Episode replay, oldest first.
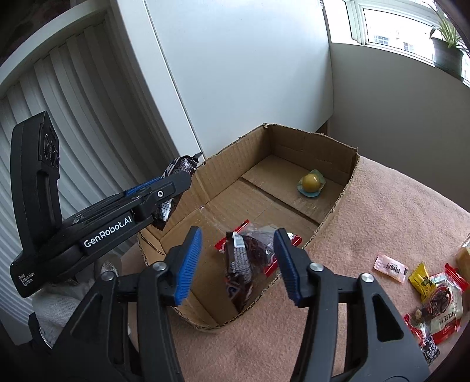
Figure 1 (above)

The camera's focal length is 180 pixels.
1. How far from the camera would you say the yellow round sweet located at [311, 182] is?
224 mm
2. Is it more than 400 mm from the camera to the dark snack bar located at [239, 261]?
no
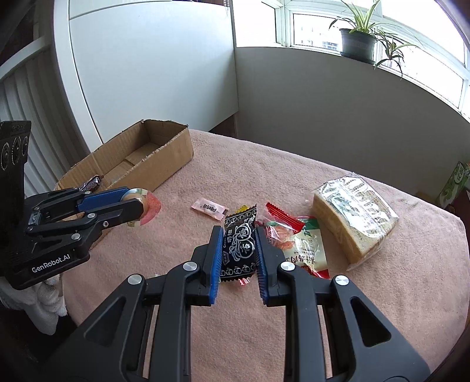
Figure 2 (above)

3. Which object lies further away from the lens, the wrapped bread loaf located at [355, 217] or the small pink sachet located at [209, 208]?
the small pink sachet
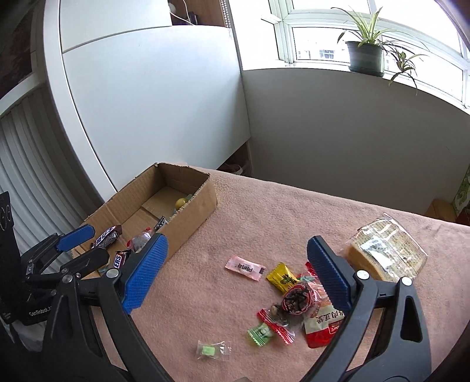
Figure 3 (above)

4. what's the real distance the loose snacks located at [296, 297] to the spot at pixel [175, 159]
454 mm
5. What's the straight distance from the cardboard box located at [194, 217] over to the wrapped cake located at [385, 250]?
270 mm
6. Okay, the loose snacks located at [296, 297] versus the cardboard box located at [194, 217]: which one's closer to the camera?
the loose snacks
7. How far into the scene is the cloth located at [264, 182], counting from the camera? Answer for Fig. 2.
273 mm
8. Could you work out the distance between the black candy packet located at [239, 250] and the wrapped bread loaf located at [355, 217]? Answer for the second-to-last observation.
150 mm
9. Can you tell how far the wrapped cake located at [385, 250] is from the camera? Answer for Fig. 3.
153 mm
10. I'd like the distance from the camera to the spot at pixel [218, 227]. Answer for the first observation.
228 mm
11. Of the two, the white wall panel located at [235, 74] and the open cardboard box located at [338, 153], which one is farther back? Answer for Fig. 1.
the white wall panel
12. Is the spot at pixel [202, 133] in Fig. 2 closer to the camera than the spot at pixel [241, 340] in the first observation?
no
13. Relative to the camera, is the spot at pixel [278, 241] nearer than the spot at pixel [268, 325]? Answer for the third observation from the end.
yes
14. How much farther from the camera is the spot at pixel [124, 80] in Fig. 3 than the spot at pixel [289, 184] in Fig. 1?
39 mm
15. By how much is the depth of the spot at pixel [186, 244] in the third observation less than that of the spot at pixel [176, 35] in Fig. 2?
114 mm
